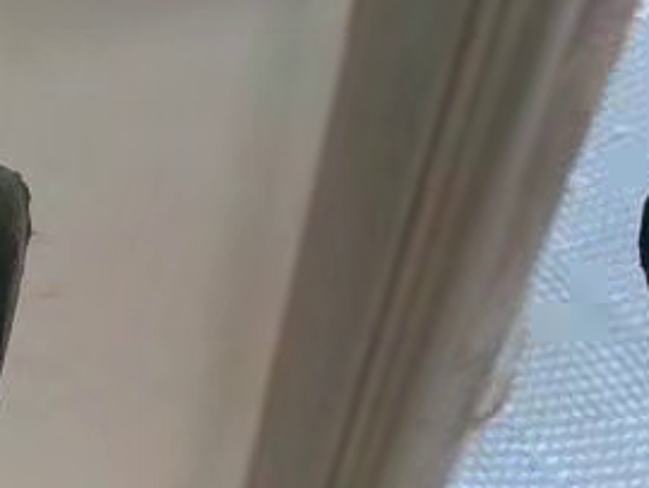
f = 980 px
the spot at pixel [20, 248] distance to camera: 9.8cm.
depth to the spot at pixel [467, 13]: 13.0cm.
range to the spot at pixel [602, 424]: 47.6cm.
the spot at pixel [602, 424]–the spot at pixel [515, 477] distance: 4.8cm.
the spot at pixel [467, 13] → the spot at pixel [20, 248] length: 6.8cm.
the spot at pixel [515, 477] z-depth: 48.4cm.
